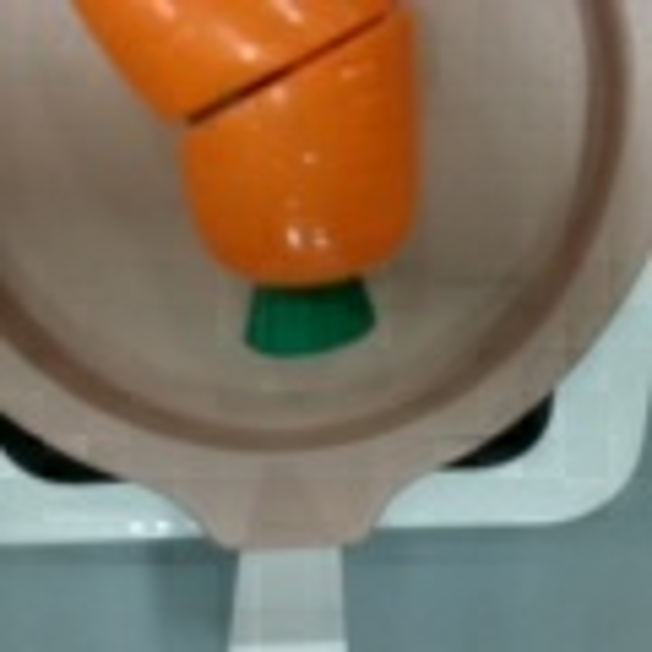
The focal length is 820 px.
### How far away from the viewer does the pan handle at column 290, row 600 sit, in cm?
14.4 centimeters

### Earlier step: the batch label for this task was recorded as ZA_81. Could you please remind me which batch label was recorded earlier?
ZA_81

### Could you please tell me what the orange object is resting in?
The orange toy carrot is in the pinkish-beige pan.

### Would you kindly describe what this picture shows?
A shiny orange toy carrot with a green top lies in a pinkish-beige pan set on a white and black toy stove over a grey surface.

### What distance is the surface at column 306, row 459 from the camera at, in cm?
15.0 centimeters

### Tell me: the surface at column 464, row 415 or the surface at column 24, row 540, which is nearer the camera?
The surface at column 464, row 415

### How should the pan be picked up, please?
Grip it by the handle and keep it level.

